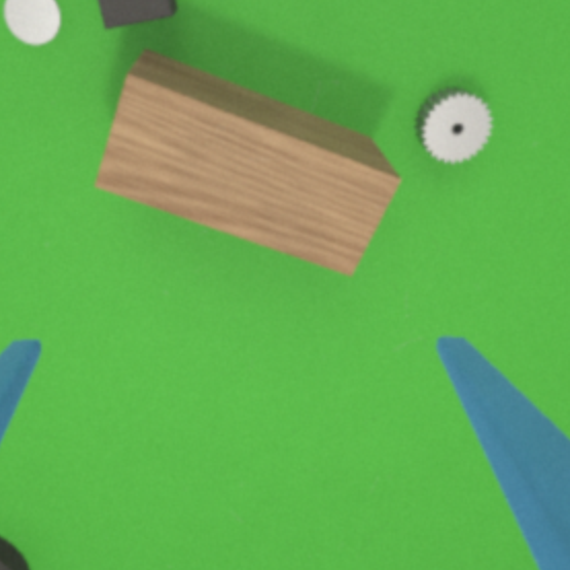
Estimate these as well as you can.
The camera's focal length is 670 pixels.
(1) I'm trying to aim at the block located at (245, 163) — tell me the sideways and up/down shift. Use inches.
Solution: Right: 0.1 inches / up: 0.6 inches
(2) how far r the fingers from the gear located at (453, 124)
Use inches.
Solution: 7.4 inches
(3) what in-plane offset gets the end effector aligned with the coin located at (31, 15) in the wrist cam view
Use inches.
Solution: Left: 3.5 inches / up: 2.5 inches
